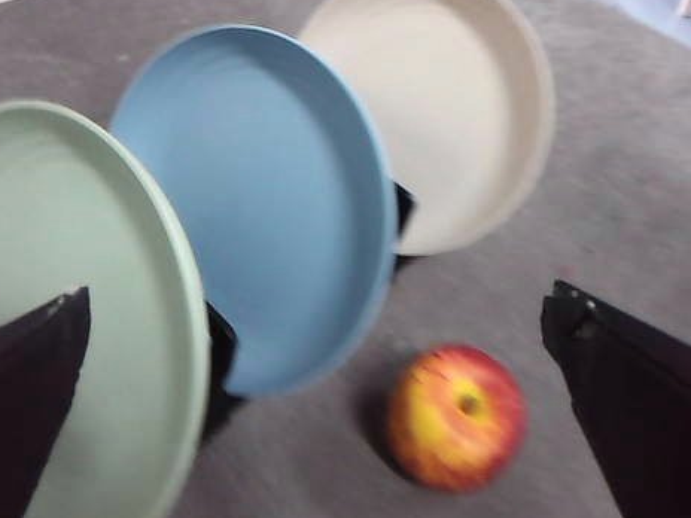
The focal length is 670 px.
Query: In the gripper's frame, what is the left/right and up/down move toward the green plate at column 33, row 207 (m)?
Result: The gripper should go 0.144 metres to the left and 0.065 metres down.
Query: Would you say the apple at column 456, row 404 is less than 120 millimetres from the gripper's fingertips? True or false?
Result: False
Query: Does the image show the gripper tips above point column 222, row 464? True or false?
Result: True.
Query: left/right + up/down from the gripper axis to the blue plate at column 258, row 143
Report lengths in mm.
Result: Aligning the claw with the blue plate at column 258, row 143 in the end effector's frame takes 37 millimetres to the left and 51 millimetres down.
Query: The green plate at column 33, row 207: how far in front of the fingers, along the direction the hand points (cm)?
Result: Approximately 19.8 centimetres.
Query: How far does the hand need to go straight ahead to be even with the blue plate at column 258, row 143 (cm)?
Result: It's 26.0 centimetres.
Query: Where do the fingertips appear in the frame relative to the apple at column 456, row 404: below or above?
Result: In the frame, the fingertips are above the apple at column 456, row 404.
